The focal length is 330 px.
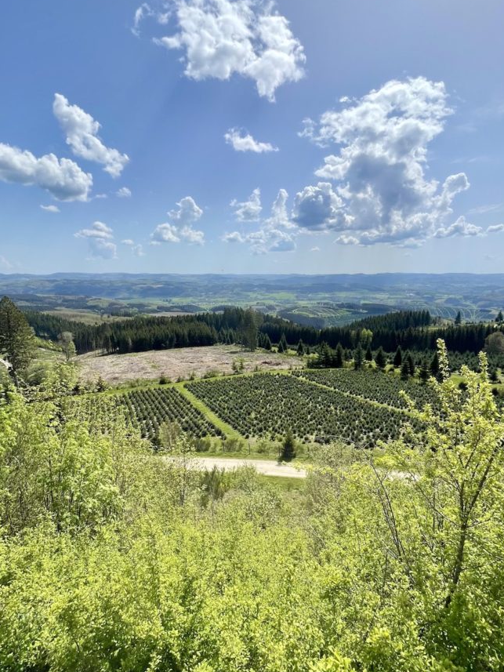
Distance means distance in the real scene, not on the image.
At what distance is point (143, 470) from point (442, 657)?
59.2 ft

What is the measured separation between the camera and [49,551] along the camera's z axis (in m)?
9.69

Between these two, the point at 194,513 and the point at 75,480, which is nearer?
the point at 75,480

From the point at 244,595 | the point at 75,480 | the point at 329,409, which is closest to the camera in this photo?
the point at 244,595

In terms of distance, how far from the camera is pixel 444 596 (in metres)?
5.74

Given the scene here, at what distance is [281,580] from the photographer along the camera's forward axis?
946 centimetres

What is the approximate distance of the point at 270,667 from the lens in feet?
19.5

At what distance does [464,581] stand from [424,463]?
226 centimetres

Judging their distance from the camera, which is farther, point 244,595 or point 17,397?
point 17,397

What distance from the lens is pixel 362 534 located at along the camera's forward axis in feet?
34.6

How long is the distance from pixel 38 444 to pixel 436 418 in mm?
13669

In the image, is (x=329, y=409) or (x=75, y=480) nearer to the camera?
(x=75, y=480)

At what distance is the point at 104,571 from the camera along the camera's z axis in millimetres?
8540

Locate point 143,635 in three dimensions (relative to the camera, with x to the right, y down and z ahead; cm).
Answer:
(-226, 625, 668)

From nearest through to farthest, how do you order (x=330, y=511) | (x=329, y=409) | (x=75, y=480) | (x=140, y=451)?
1. (x=75, y=480)
2. (x=330, y=511)
3. (x=140, y=451)
4. (x=329, y=409)

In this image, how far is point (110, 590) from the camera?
25.2ft

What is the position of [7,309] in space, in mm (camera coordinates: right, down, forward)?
(-39024, -3834, 52365)

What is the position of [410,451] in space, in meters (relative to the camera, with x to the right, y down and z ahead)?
(3.62, 2.69, 7.51)

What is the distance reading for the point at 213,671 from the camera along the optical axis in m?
6.02

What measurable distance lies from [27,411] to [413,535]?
562 inches

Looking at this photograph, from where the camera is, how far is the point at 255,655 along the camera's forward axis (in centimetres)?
707

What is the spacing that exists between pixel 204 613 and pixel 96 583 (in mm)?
2842

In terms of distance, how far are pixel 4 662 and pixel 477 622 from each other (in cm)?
928
